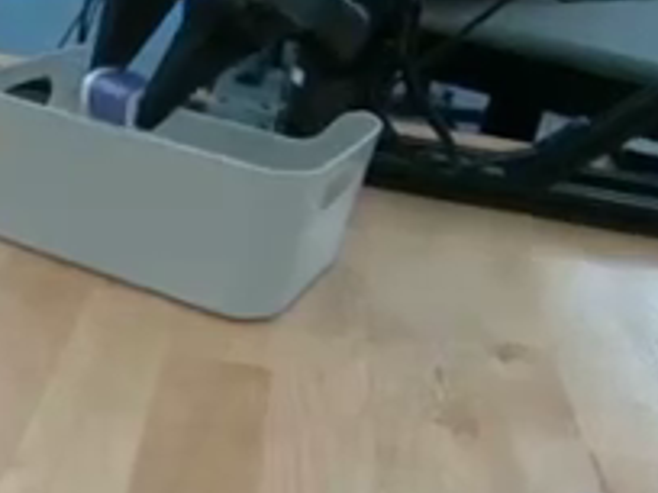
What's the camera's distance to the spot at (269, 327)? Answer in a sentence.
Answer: The depth of the spot at (269, 327) is 54 cm.
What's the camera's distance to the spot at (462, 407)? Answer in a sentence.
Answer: The depth of the spot at (462, 407) is 50 cm.
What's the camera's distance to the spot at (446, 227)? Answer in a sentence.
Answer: The depth of the spot at (446, 227) is 72 cm.
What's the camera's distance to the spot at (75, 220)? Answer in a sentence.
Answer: The depth of the spot at (75, 220) is 54 cm.
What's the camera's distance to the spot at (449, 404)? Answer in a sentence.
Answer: The depth of the spot at (449, 404) is 50 cm.
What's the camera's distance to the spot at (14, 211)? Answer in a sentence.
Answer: The depth of the spot at (14, 211) is 55 cm.
